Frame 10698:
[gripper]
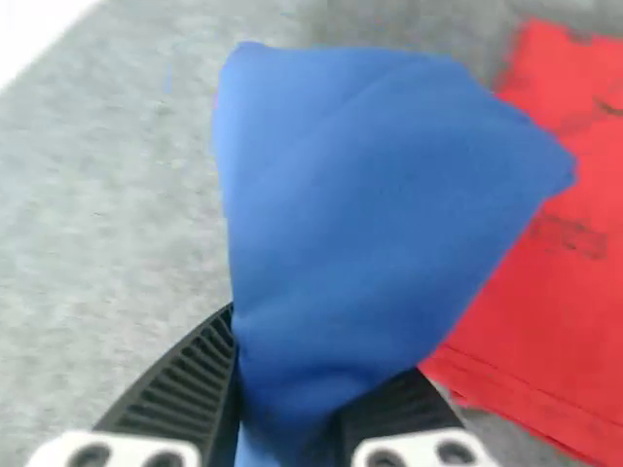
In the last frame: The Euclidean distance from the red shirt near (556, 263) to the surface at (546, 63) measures 10.4 cm.
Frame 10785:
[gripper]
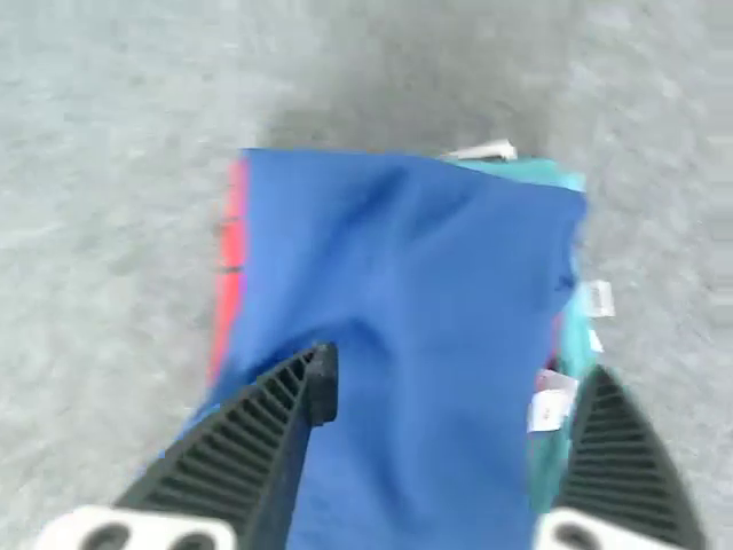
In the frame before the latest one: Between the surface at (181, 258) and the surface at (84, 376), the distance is 11.3 cm.
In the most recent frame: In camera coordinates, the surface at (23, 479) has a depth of 30.3 cm.
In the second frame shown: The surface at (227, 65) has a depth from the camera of 29.1 cm.
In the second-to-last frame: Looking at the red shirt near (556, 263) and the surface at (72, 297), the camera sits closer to the red shirt near (556, 263).
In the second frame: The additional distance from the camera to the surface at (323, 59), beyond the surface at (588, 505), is 20.2 cm.
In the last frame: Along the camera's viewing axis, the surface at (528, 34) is 26.6 cm out.
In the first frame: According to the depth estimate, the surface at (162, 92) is 29.3 cm from the camera.
